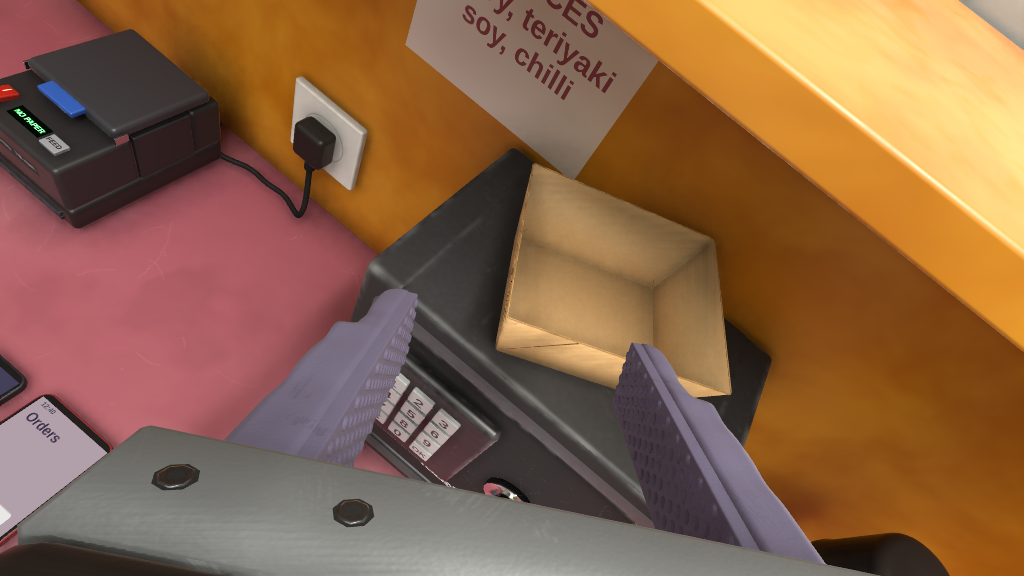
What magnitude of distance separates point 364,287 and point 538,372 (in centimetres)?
11.9

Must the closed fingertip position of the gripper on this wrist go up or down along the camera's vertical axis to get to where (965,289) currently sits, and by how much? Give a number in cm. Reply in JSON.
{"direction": "up", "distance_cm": 2.1}

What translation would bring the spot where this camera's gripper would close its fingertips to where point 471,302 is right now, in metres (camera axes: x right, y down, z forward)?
(-0.027, -0.012, 0.147)

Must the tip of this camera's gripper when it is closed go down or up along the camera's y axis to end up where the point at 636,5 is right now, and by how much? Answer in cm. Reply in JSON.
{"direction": "up", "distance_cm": 9.7}

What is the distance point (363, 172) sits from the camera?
0.550 metres

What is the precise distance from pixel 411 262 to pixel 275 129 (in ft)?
1.171

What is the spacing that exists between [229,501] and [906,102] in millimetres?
189

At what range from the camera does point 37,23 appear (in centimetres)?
60.5

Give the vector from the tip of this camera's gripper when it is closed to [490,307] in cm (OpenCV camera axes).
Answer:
(-1.5, -0.9, 15.1)

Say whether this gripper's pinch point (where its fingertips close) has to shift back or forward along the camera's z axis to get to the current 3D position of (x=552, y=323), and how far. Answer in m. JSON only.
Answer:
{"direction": "forward", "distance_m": 0.162}

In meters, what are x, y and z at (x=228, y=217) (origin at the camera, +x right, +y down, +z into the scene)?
(-0.299, -0.074, 0.574)

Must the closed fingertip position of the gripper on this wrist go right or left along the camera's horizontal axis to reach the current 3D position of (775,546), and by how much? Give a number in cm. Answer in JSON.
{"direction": "right", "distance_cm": 4.3}

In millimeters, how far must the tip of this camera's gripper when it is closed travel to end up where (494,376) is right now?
136

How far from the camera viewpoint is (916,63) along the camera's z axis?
0.179 m

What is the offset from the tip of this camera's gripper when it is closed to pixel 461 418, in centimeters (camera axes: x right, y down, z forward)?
(-3.5, 6.4, 16.8)

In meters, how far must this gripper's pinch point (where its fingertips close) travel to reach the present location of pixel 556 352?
0.118

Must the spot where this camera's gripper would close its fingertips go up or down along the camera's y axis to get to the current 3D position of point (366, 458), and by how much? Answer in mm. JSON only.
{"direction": "down", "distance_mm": 137}

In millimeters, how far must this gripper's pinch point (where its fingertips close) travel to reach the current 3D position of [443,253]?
170

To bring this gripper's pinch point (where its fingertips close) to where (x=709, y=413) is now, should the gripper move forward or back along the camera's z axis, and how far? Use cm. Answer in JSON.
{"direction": "back", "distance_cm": 4.4}

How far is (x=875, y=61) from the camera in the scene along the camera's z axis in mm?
164
